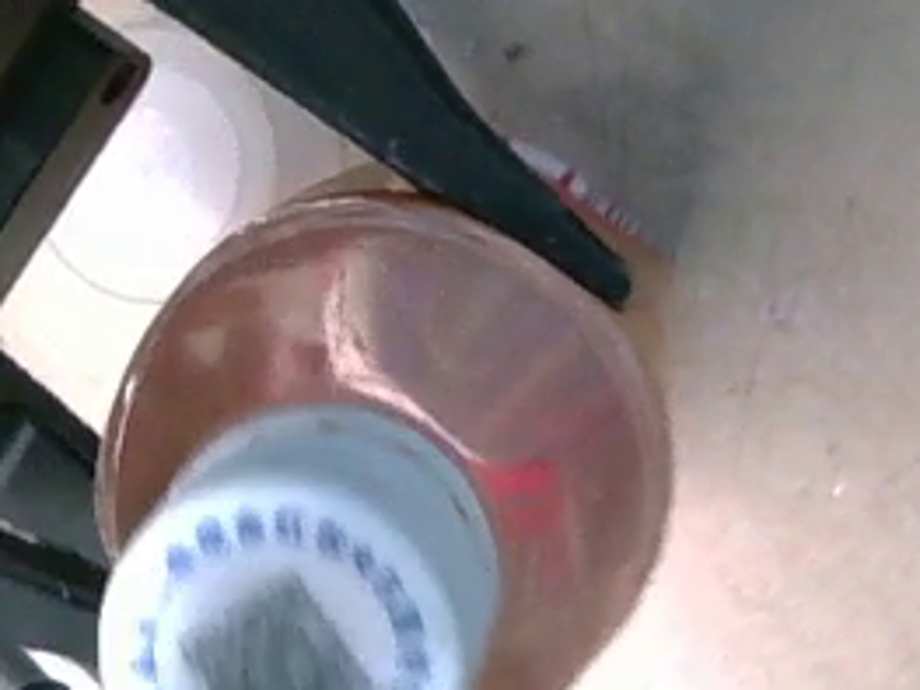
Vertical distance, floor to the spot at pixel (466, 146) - 0.138 metres.
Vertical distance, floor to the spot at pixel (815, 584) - 0.000 metres.
